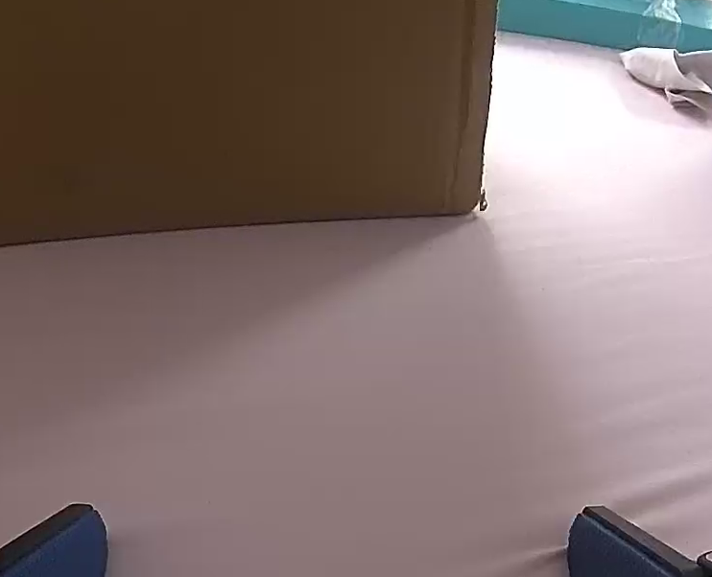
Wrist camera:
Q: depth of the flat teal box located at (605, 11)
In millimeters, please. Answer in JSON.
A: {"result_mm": 510}
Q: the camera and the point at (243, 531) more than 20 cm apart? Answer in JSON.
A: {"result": false}
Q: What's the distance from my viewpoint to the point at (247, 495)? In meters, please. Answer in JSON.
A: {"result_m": 0.164}
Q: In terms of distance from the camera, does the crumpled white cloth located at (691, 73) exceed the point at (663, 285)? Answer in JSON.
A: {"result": true}
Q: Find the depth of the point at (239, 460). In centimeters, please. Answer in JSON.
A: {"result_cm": 17.2}
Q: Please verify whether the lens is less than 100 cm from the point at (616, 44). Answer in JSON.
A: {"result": true}
